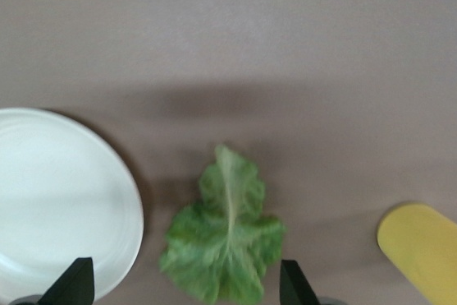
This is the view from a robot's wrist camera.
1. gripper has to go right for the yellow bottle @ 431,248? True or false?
True.
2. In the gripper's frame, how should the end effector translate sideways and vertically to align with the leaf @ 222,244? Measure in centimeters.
Right: 2 cm, down: 4 cm.
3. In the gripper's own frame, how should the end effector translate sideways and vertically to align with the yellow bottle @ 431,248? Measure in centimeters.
Right: 19 cm, down: 3 cm.
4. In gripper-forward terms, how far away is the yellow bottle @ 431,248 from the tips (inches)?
3 in.
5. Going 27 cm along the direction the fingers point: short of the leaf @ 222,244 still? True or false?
False.
